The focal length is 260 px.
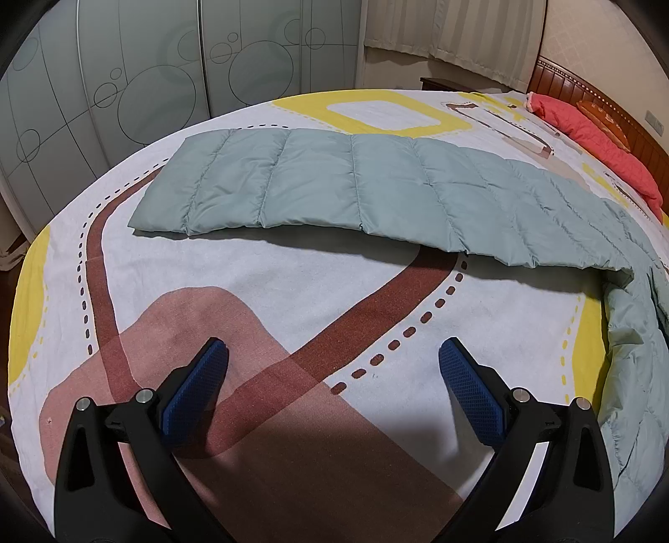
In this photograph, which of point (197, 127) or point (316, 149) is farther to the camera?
point (197, 127)

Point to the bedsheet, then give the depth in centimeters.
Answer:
(292, 284), 12.0 centimeters

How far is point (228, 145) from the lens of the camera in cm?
18.4

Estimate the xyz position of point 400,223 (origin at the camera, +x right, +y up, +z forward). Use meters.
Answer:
(0.033, 0.025, 0.127)

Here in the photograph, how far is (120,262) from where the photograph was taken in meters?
0.121

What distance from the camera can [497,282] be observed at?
12.7 cm

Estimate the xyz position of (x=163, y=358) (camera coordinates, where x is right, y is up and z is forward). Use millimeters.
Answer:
(-75, -38, 91)

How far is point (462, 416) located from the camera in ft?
0.278

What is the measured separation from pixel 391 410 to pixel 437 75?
209.1cm

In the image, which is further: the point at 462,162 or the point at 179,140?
the point at 179,140

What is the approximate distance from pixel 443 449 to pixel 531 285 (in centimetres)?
11.2

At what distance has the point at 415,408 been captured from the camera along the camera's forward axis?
88mm

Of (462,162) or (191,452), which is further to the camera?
(462,162)

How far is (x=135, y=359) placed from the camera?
0.288ft

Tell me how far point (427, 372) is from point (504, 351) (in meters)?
0.044

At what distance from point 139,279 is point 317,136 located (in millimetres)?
171

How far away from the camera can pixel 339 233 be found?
14.2 cm

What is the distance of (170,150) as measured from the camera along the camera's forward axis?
0.212 metres
